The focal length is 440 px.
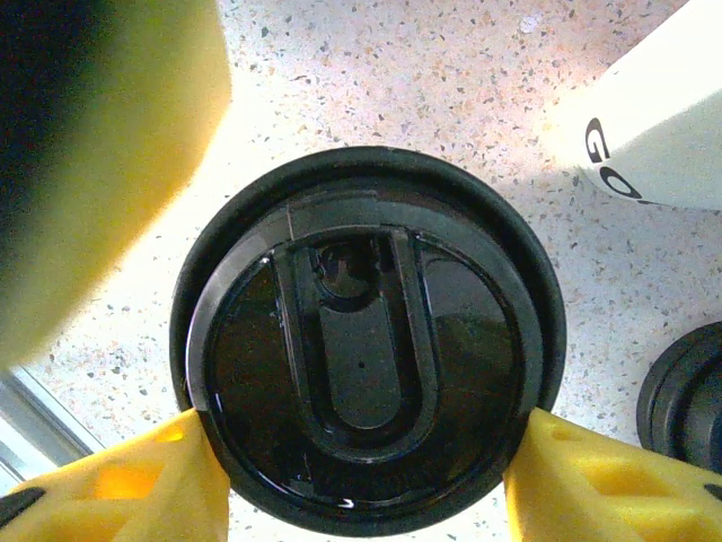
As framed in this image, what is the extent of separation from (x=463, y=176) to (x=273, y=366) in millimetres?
53

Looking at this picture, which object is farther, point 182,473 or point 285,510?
point 285,510

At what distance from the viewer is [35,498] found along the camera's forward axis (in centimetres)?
6.1

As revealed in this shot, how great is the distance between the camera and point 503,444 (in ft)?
0.287

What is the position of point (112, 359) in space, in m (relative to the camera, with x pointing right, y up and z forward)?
(-0.121, -0.041, 0.211)

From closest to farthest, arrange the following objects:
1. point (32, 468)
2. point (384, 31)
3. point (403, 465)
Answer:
1. point (403, 465)
2. point (384, 31)
3. point (32, 468)

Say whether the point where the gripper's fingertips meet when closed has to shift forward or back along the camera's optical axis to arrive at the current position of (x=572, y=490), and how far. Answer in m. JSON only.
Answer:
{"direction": "back", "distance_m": 0.030}

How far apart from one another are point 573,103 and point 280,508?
0.200 meters

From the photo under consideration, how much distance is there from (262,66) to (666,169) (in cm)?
16.4

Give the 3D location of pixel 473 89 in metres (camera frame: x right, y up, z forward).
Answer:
(0.050, 0.083, 0.197)

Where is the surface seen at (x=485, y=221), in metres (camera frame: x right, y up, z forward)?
(0.025, 0.011, 0.091)

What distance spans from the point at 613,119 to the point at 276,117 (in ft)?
0.447

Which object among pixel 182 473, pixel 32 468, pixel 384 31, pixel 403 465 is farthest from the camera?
pixel 32 468

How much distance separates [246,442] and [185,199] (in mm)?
146

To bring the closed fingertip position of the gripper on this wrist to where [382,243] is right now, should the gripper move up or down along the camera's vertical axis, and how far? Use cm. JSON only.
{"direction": "up", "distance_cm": 4.0}

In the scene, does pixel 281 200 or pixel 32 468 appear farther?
pixel 32 468

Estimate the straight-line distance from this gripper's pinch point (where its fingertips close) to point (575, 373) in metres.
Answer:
0.158

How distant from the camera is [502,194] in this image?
0.665 feet

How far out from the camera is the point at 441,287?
8.2 centimetres

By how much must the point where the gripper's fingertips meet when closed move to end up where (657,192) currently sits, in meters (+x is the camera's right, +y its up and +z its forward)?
(0.105, 0.065, 0.065)

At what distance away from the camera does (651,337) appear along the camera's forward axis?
21.1cm

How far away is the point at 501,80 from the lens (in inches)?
7.75

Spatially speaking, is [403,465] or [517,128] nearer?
[403,465]

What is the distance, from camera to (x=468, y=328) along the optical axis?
0.084 m

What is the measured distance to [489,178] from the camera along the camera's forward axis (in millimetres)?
202

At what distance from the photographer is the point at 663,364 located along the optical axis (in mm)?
206

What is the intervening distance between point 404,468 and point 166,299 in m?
0.159
